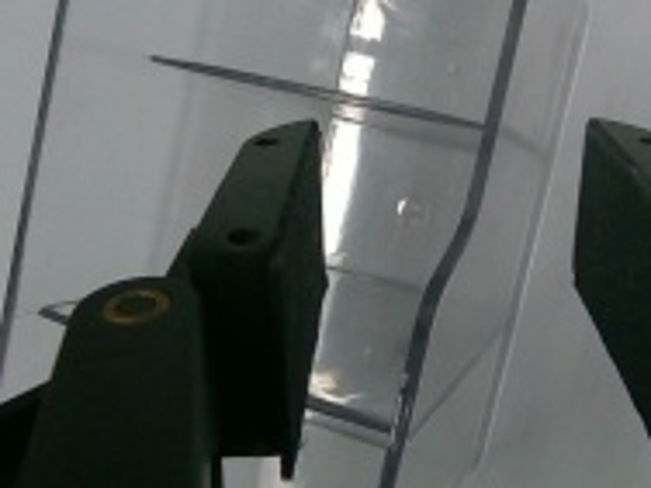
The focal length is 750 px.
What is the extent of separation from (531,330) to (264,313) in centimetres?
12.6

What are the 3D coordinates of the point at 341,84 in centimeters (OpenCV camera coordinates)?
(0.5, -4.4, 20.5)

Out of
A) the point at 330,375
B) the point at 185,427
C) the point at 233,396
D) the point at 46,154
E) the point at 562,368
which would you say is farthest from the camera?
the point at 330,375

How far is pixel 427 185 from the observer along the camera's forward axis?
0.20 m

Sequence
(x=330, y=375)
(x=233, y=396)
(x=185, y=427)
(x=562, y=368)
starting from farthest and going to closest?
(x=330, y=375), (x=562, y=368), (x=233, y=396), (x=185, y=427)

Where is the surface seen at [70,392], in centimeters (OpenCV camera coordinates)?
(-2.2, 1.3, 6.8)

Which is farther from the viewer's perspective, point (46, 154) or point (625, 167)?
point (46, 154)

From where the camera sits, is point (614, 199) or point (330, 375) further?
point (330, 375)

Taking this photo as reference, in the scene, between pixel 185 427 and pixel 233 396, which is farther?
pixel 233 396

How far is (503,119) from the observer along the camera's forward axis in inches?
3.69

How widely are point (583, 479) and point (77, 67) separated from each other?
0.15 m

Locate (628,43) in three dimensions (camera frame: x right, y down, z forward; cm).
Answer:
(7.4, -4.9, 17.6)

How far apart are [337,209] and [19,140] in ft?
0.37

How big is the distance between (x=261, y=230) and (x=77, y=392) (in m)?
0.03

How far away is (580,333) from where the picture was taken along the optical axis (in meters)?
0.19

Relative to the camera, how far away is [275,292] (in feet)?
0.26

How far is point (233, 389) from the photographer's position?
8.4cm

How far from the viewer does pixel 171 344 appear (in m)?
0.07

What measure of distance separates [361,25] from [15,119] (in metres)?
0.12

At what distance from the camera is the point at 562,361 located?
0.19 metres

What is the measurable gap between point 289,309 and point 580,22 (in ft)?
0.44

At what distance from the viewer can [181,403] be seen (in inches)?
2.57

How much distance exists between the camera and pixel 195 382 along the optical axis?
2.68 inches
